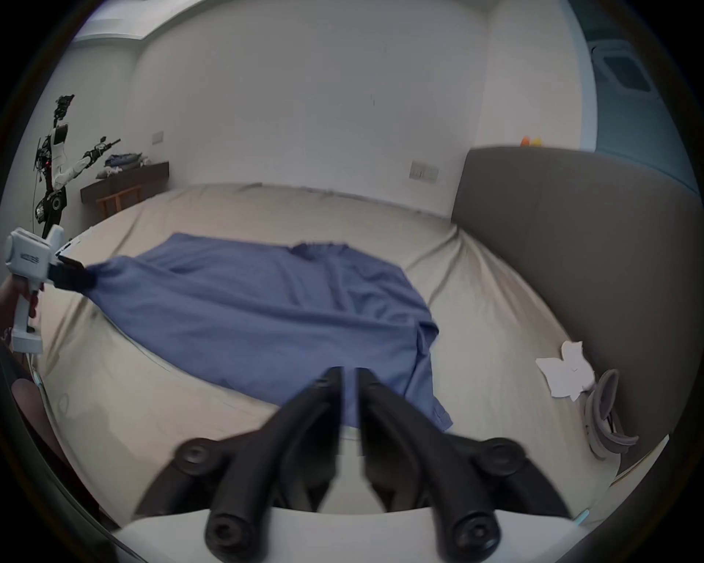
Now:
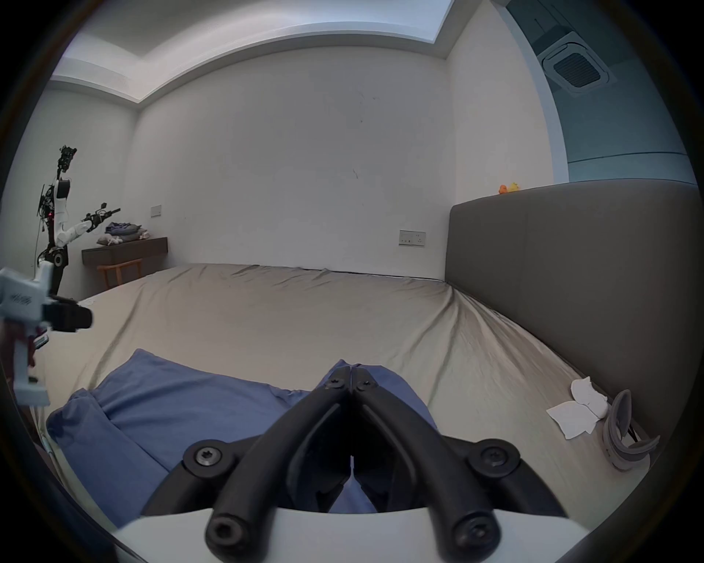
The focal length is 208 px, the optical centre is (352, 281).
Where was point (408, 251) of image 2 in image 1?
[417, 184]
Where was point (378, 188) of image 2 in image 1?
[394, 117]
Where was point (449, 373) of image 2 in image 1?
[444, 296]
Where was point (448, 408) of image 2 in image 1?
[440, 328]
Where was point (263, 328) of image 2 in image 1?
[261, 235]
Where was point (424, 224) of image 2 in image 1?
[438, 159]
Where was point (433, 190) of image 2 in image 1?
[453, 128]
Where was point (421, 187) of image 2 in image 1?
[440, 122]
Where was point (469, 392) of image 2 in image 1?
[462, 318]
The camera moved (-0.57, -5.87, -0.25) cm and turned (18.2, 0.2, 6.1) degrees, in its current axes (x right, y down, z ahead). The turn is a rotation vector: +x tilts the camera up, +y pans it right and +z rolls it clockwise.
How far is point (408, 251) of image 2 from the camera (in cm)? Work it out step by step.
In image 1: (417, 184)
Lens distortion: too large to triangulate
Depth by eye ≈ 132.2 cm
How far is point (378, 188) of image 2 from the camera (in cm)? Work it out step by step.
In image 1: (394, 117)
Lens distortion: too large to triangulate
Depth by eye ≈ 122.9 cm
